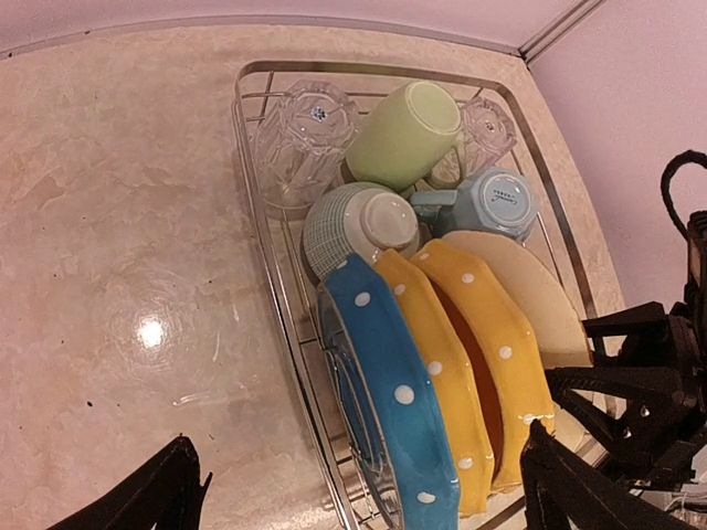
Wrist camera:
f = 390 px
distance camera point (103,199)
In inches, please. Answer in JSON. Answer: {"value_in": 11.7}
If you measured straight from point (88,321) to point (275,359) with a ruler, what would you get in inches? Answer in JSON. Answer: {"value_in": 6.5}
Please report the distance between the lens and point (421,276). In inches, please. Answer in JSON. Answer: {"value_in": 7.9}
